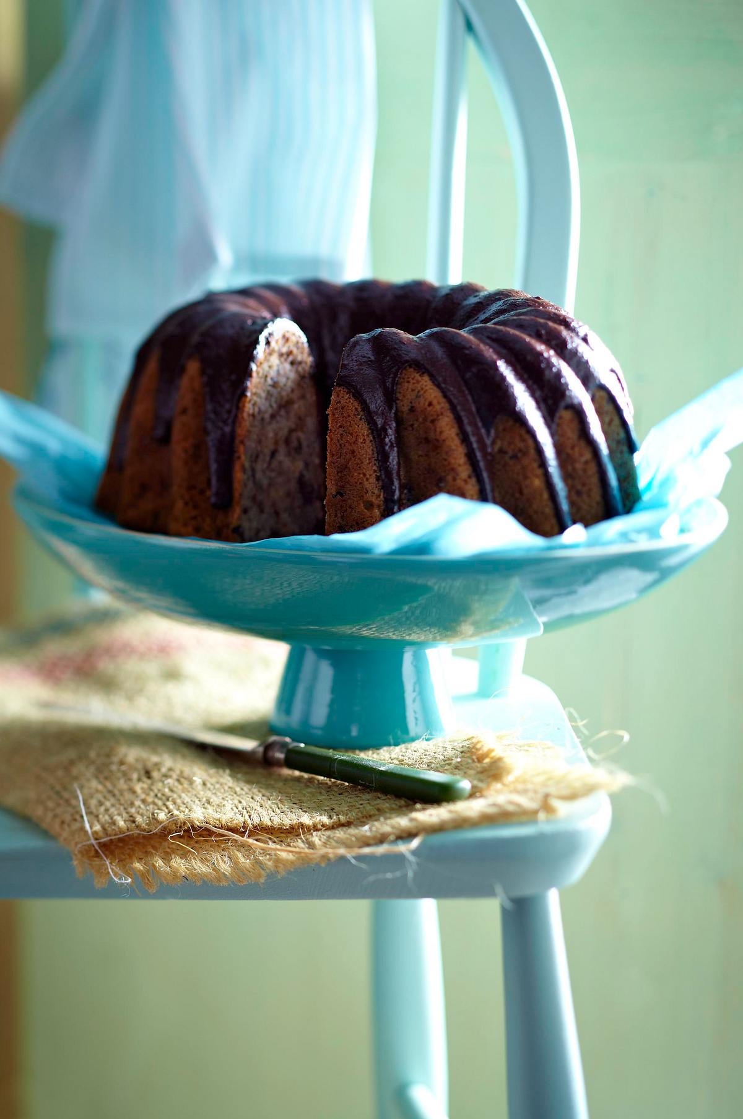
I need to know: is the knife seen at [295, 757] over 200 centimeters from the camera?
no
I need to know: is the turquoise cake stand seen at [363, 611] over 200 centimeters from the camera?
no
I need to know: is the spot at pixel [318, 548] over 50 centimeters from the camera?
yes
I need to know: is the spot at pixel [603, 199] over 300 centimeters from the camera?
no
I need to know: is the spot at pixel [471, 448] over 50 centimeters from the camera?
yes
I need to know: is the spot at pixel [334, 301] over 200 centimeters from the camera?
no
